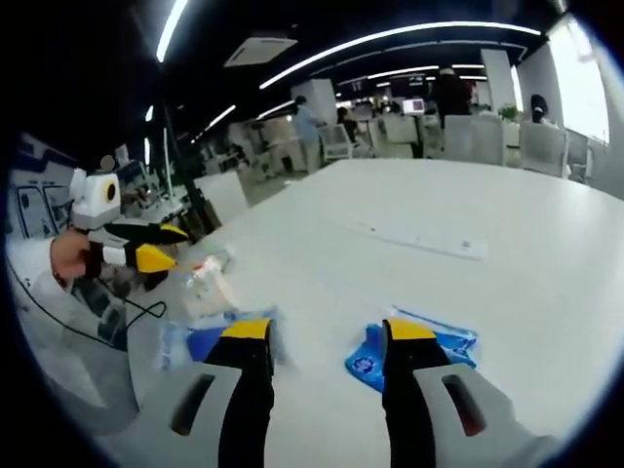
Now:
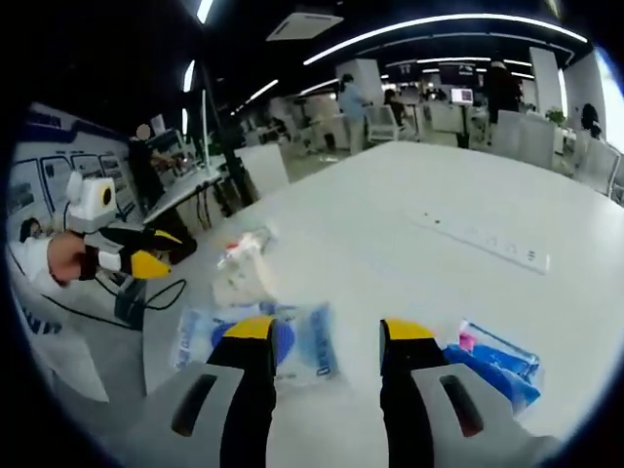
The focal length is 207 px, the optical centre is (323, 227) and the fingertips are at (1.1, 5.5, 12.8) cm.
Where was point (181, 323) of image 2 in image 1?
[161, 333]
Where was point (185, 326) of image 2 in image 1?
[165, 335]
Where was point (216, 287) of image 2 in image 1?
[188, 302]
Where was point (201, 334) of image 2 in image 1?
[178, 342]
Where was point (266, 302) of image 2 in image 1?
[229, 311]
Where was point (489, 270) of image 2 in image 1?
[425, 264]
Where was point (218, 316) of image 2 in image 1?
[192, 326]
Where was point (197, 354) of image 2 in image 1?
[177, 359]
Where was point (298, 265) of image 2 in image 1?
[254, 280]
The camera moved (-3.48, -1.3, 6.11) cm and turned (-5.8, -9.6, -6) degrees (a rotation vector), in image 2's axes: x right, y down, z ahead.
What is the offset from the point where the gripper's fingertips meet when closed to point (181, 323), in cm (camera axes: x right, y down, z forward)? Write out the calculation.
In image 1: (161, 333)
Lens distortion: too large to triangulate
Depth by eye ≈ 20.9 cm
Right of the camera ≈ -19.3 cm
Down from the camera ≈ 13.1 cm
Offset = (right, down, depth) - fingertips = (-19.3, 13.1, 20.9) - (1.1, 5.5, 12.8) = (-20.4, 7.6, 8.1) cm
Between the fingers? no
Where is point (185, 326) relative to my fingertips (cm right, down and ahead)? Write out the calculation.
In image 1: (165, 335)
Lens distortion: too large to triangulate
Depth by eye ≈ 21.0 cm
Right of the camera ≈ -18.7 cm
Down from the camera ≈ 13.5 cm
Offset = (right, down, depth) - fingertips = (-18.7, 13.5, 21.0) - (1.1, 5.5, 12.8) = (-19.8, 8.0, 8.2) cm
Between the fingers? no
